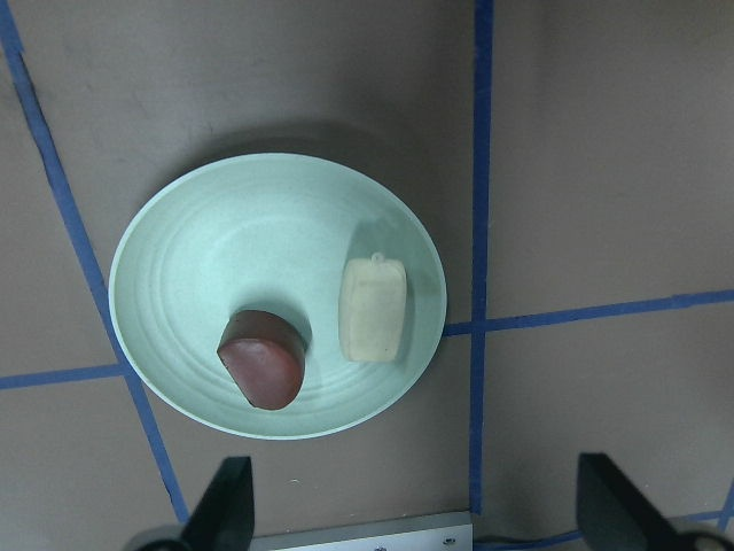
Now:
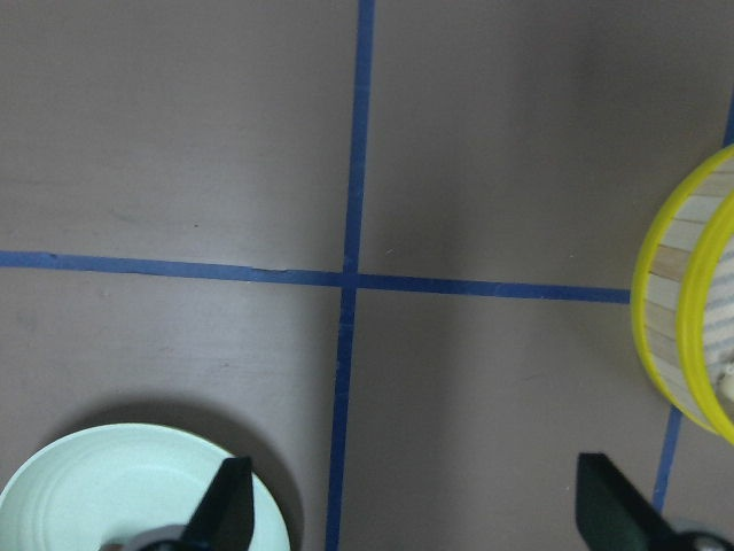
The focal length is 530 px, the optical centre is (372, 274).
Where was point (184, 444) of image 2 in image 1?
[306, 180]
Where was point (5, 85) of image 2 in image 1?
out of view
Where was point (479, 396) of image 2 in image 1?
[656, 65]
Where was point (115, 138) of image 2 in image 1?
out of view
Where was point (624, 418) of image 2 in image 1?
out of view
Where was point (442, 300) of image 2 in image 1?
out of view
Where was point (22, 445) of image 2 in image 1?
[115, 216]
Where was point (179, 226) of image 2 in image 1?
out of view
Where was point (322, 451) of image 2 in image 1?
[466, 168]
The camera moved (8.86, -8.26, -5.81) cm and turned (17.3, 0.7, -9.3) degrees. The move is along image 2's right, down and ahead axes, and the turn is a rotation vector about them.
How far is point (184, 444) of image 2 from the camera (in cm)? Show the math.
Same point in image 1: (306, 180)
Lens distortion: small
Corrected for the turn = (306, 180) rotated by (-17.3, -0.7, 9.3) degrees = (303, 331)
Disparity in x = 303 - 184 = 119 px
Pixels from centre = 303 - 372 = -69 px
Depth = (focal length · move right - pixels from centre · move ahead) / disparity = (530 · 8.86 - (-69) · (-5.81)) / 119 = (4695.8 - 400.89) / 119 = 4294.91 / 119 = 36.1 cm
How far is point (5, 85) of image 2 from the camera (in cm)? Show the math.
Same point in image 1: out of view, so can't triangulate
Estimated depth ≈ 31.8 cm
